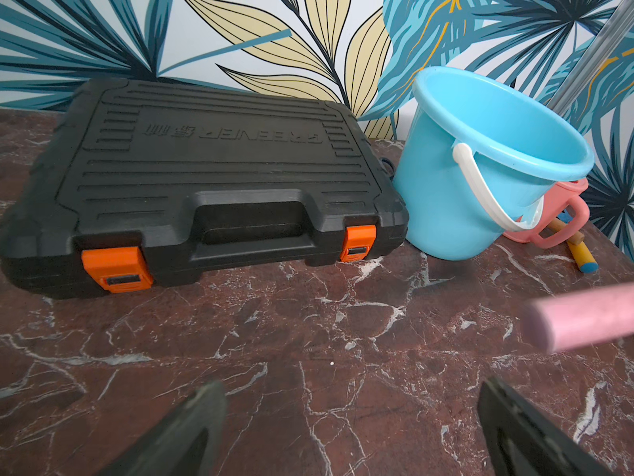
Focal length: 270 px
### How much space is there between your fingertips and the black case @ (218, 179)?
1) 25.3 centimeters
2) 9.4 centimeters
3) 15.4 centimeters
1) 25.3 centimeters

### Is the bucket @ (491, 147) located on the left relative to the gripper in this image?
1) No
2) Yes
1) No

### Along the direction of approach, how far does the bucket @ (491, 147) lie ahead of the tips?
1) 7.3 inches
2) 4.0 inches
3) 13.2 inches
1) 7.3 inches

